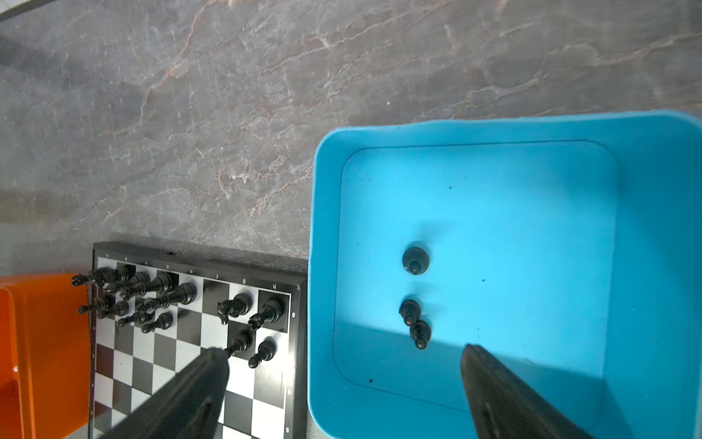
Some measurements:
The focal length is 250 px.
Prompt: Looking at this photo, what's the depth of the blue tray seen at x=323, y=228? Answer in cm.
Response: 17.2

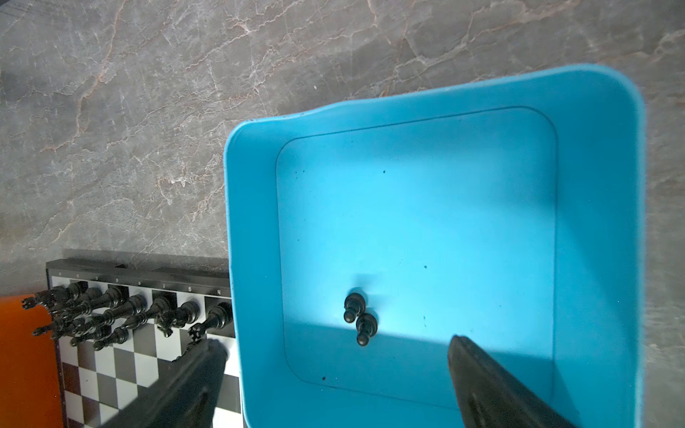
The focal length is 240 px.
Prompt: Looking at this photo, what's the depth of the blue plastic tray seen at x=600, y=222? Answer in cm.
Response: 10.4

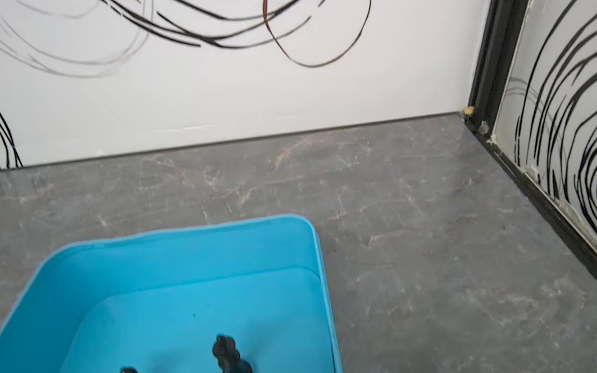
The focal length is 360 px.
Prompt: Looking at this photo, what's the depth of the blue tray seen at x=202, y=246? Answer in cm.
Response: 26.5

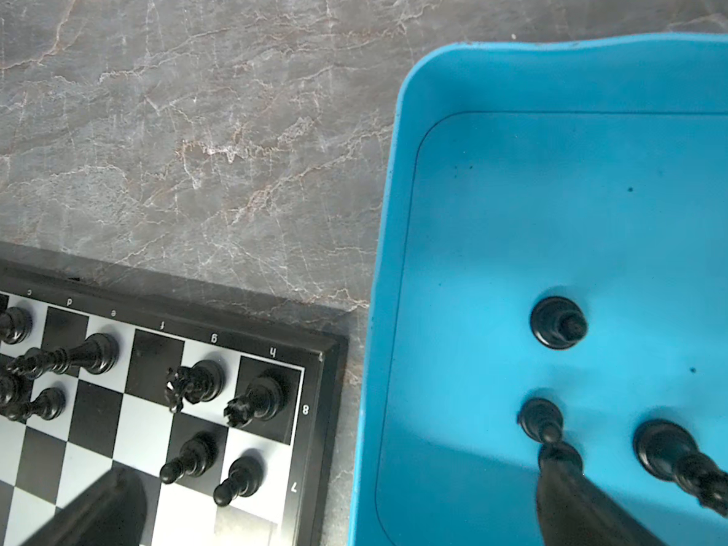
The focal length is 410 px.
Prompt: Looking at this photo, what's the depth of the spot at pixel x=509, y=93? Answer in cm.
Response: 16.4

